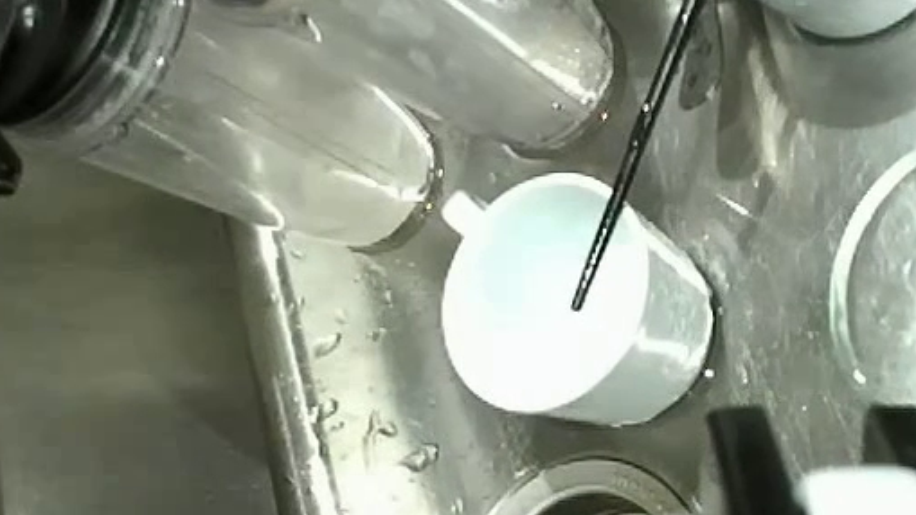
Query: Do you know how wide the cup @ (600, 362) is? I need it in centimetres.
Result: About 10.0 cm.
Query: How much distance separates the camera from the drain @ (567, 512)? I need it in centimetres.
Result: About 51.9 cm.
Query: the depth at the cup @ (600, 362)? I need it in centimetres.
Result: About 45.8 cm.
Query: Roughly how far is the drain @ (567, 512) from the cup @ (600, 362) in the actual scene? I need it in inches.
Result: About 3.4 in.
